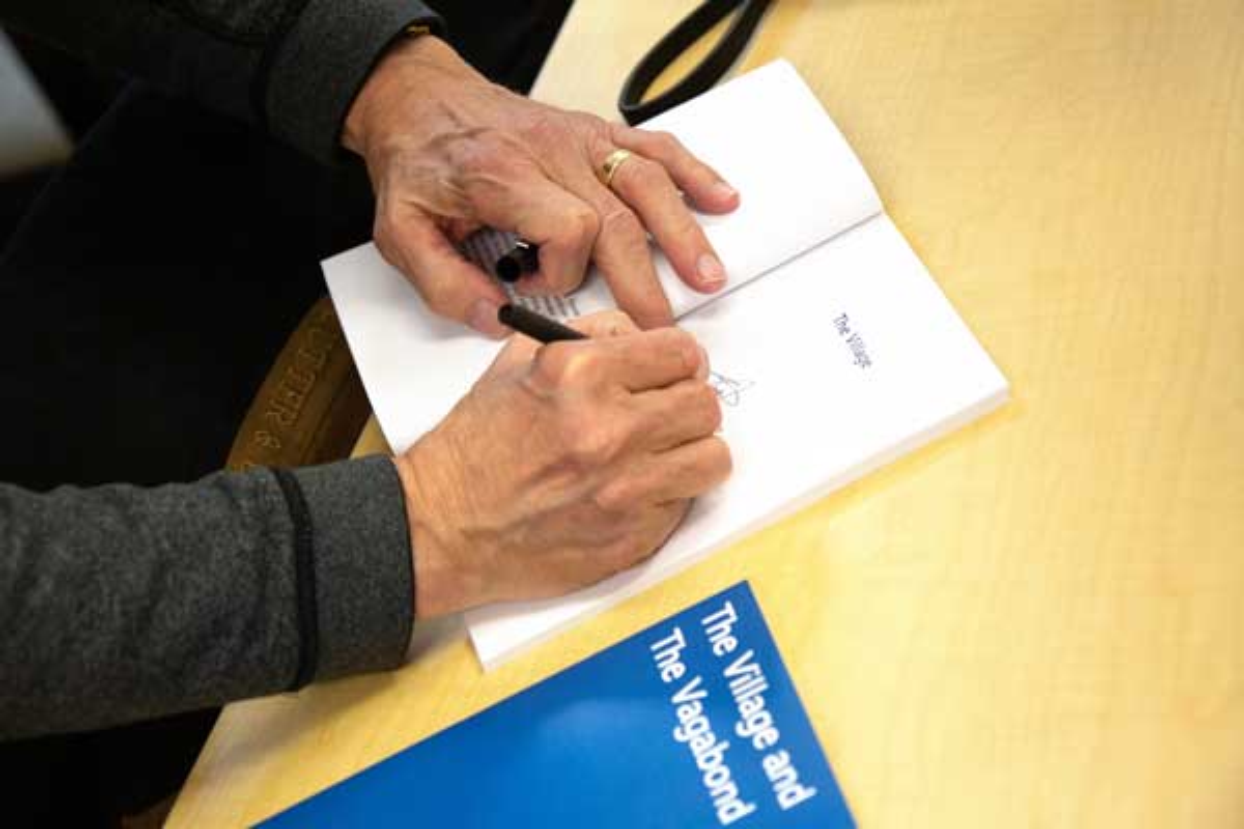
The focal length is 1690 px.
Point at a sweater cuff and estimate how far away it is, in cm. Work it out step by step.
Location: (359, 564)
Endpoints: (353, 461), (365, 670)
Apparent size = sqrt((365 - 353)**2 + (670 - 461)**2) = 209 px
True size ~ 7.8 cm
Depth = focal length * true size / apparent size = 1690 * 7.8 / 209 = 63.1 cm
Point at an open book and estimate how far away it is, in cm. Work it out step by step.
Location: (766, 340)
Endpoints: (386, 434), (934, 284)
Apparent size = sqrt((934 - 386)**2 + (434 - 284)**2) = 568 px
True size ~ 22.6 cm
Depth = focal length * true size / apparent size = 1690 * 22.6 / 568 = 67.2 cm
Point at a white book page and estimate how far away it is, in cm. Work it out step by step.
Location: (747, 243)
Endpoints: (361, 367), (842, 139)
Apparent size = sqrt((842 - 361)**2 + (367 - 139)**2) = 532 px
True size ~ 22.0 cm
Depth = focal length * true size / apparent size = 1690 * 22.0 / 532 = 69.9 cm
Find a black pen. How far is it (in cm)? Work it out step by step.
Location: (535, 324)
Endpoints: (498, 311), (585, 338)
Apparent size = sqrt((585 - 498)**2 + (338 - 311)**2) = 91 px
True size ~ 3.5 cm
Depth = focal length * true size / apparent size = 1690 * 3.5 / 91 = 65.0 cm
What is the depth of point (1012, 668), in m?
0.589
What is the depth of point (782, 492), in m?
0.633
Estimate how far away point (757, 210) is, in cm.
68.9
